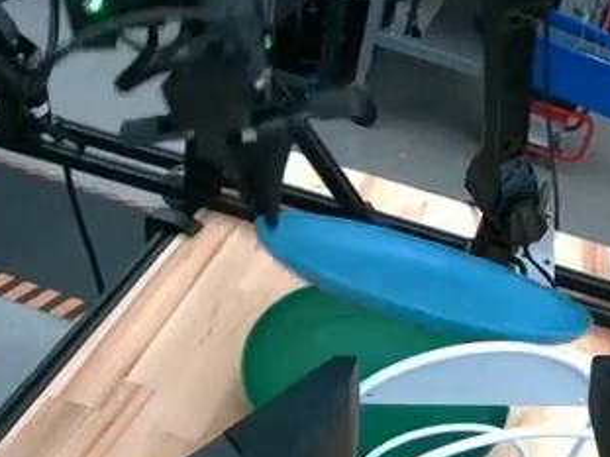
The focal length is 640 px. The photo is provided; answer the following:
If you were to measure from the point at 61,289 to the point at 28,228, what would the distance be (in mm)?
277

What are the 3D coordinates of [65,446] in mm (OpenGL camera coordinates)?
(-187, -174, -532)

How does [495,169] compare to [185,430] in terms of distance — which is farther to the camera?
[495,169]

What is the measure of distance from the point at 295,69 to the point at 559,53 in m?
1.13

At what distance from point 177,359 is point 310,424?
1.839 feet

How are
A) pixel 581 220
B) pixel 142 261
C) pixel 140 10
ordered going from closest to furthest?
pixel 140 10 → pixel 142 261 → pixel 581 220

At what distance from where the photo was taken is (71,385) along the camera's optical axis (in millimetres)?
581

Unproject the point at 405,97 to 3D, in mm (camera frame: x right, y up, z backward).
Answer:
(477, 614, -2976)

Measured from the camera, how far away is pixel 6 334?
1.61 meters

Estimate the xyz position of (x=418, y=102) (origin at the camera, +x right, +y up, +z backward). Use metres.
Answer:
(0.536, 0.582, -2.941)

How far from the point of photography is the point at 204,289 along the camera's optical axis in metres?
0.70

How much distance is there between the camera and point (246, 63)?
0.44m

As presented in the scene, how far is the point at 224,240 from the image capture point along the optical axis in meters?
0.77

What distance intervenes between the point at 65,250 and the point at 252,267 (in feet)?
4.20

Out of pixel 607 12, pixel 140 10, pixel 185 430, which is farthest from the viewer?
pixel 607 12

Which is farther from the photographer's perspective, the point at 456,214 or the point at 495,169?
the point at 456,214

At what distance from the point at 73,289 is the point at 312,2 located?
5.759 ft

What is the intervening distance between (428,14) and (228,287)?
2573 mm

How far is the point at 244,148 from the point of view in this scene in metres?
0.47

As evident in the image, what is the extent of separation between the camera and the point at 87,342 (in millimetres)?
621

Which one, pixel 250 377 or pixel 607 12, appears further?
pixel 607 12

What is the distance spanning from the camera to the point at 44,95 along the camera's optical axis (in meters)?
0.83

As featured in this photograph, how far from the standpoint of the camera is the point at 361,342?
57.2 centimetres
